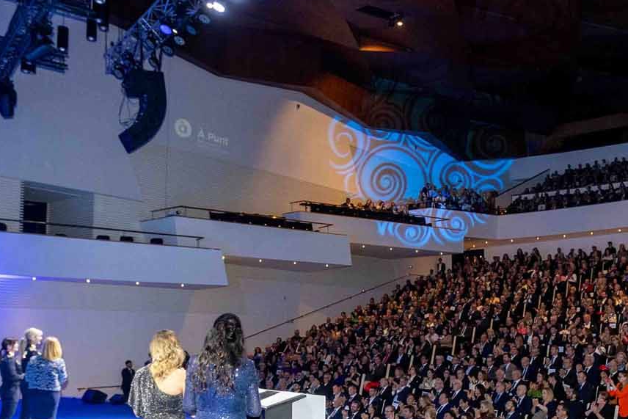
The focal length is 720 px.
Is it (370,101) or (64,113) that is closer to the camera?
(64,113)

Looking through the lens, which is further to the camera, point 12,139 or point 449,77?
point 449,77

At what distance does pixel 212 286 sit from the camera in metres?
17.7

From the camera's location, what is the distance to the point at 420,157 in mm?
24274

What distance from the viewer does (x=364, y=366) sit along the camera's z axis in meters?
13.9

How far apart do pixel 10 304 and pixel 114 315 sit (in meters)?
2.25

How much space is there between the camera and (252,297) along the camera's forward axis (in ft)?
67.2

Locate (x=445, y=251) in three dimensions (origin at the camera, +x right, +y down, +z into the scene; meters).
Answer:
(4.03, 1.28, 21.70)

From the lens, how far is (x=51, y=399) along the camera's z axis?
7.83m

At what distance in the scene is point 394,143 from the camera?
2376cm

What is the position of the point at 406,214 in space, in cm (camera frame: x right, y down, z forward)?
(277, 17, 2122)

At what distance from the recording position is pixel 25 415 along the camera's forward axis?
27.2 ft

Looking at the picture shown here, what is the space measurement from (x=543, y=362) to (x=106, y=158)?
11.2 m

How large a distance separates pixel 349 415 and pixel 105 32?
1087 cm

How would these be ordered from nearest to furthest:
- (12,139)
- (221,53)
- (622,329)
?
(622,329), (12,139), (221,53)

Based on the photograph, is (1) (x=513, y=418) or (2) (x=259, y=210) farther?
(2) (x=259, y=210)

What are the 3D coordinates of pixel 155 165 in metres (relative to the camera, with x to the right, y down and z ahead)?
(-3.61, -0.96, 18.53)

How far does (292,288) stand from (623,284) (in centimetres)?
1008

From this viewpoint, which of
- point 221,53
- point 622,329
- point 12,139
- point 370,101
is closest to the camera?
point 622,329

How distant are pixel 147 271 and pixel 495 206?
37.3 ft

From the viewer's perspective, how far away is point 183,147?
1901cm

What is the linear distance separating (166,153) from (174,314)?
13.0 ft

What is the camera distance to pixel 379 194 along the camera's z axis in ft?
76.0
